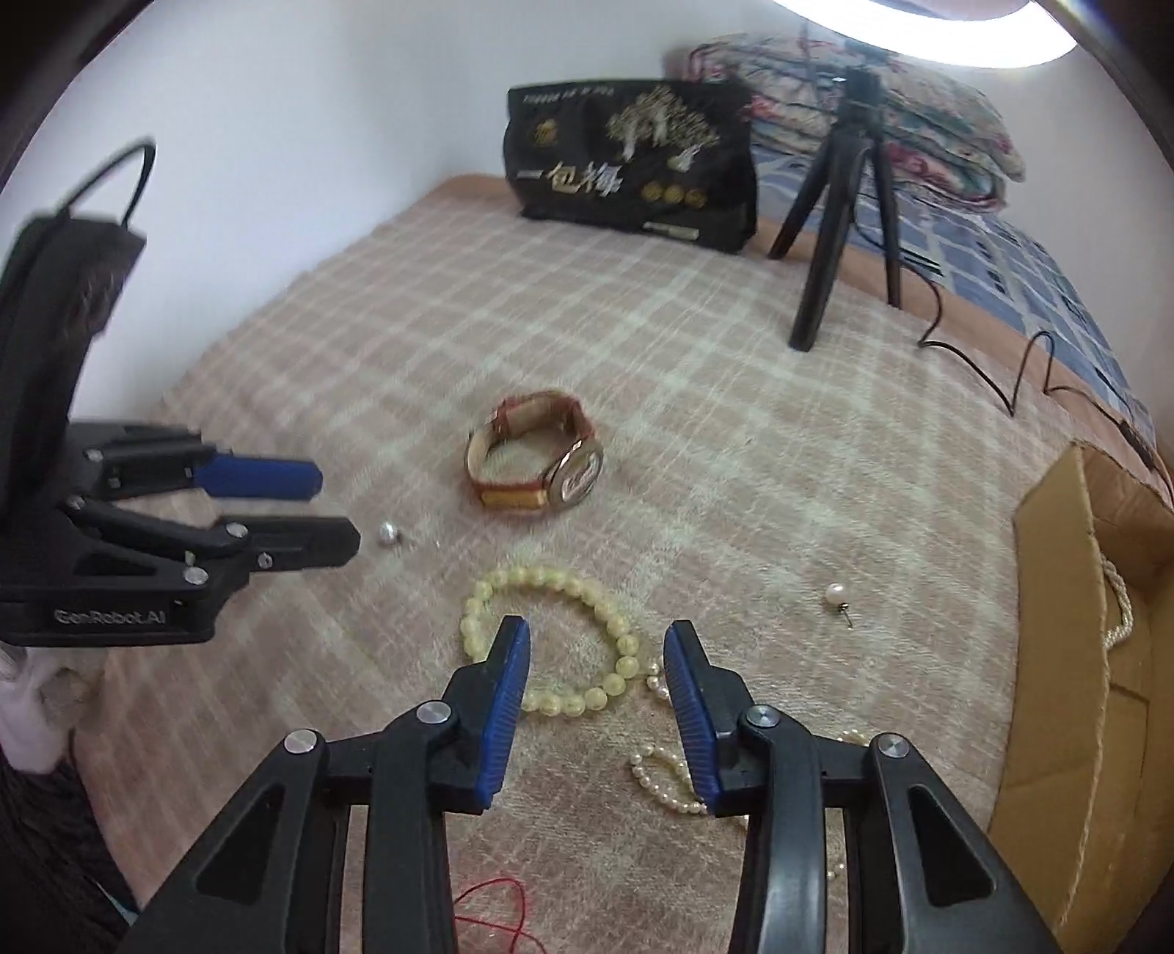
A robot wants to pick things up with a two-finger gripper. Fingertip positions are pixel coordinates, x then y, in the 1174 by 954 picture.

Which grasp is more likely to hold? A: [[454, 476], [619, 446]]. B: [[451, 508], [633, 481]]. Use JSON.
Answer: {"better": "A", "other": "slips"}

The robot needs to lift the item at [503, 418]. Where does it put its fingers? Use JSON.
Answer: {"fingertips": [[447, 478], [619, 433]]}

